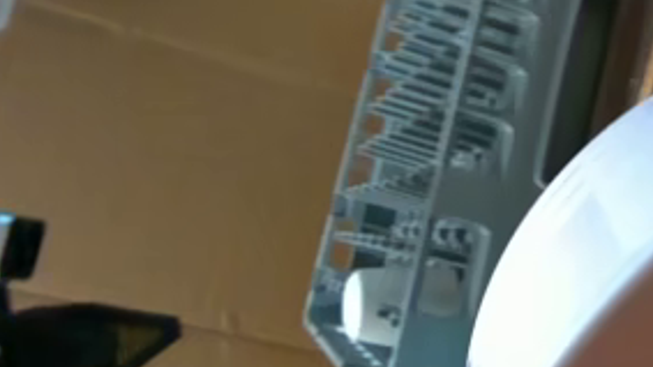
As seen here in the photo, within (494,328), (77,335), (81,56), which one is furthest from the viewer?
(81,56)

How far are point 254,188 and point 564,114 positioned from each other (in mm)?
688

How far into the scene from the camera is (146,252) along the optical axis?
110.5 centimetres

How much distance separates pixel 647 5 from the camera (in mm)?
444

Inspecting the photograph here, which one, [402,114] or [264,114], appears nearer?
[402,114]

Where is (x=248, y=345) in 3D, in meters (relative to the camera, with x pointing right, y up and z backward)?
(-0.107, -0.232, -1.117)

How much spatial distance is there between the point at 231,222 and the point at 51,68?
32.2 centimetres

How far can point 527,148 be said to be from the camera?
1.576ft

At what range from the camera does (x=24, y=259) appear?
523 mm

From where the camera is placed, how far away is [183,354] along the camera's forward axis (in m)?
1.108

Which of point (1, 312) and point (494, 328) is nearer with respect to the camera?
point (494, 328)

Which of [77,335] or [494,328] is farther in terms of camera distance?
[77,335]

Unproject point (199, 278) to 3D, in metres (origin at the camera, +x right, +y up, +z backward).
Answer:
(-0.174, -0.134, -1.112)

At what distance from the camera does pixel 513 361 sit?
0.249ft

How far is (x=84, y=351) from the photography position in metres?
0.475

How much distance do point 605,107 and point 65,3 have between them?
2.807 feet

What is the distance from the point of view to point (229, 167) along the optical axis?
111.9 cm

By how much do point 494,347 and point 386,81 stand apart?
88.9 cm

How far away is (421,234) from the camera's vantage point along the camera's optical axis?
474 millimetres

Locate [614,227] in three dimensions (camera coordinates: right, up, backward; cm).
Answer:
(2.9, -0.5, -7.3)

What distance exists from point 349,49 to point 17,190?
497mm

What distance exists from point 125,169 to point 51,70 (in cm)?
16.7

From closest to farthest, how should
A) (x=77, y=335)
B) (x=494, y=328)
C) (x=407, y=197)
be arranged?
1. (x=494, y=328)
2. (x=77, y=335)
3. (x=407, y=197)
